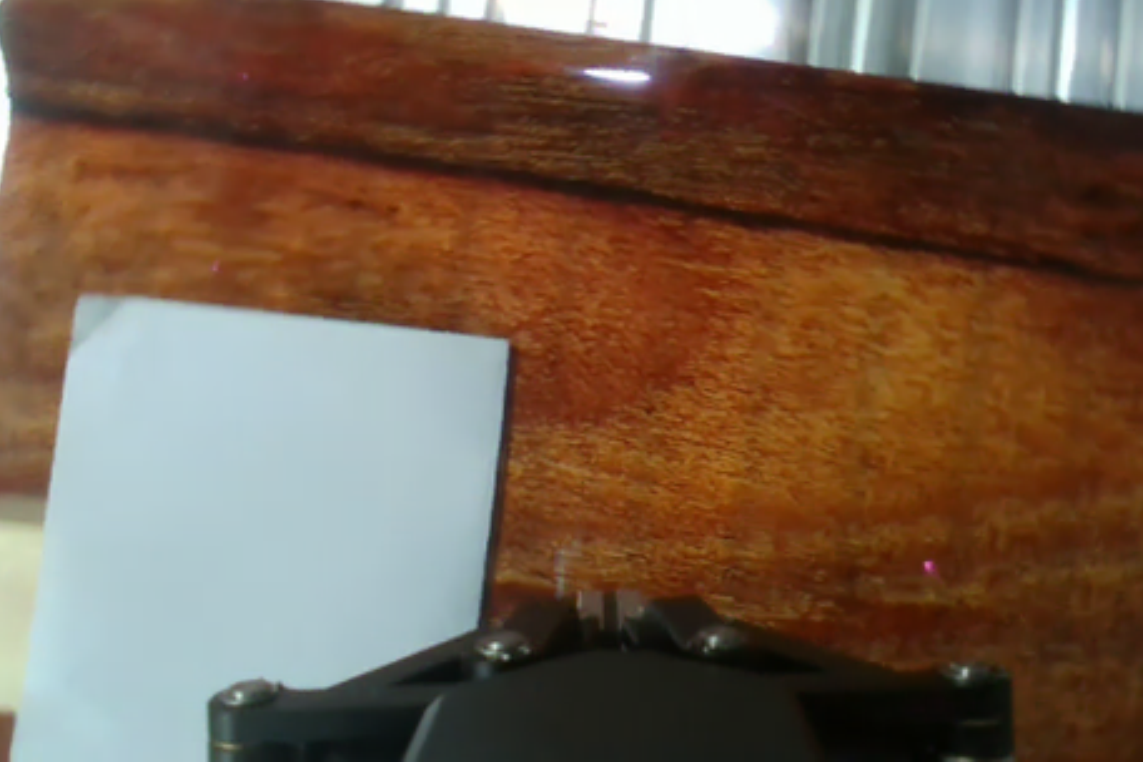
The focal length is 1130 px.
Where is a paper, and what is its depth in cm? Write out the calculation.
Location: (281, 439)
Opposite edges: (46, 525), (482, 576)
Apparent size = √((482 − 46)² + (576 − 525)²) = 439 px
Real size ≈ 15.0 cm
Depth = focal length × real size / apparent size = 1130 × 15.0 / 439 = 38.6 cm
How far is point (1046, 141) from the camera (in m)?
0.44
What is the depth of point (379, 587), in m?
0.42
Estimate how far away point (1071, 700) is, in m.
0.42
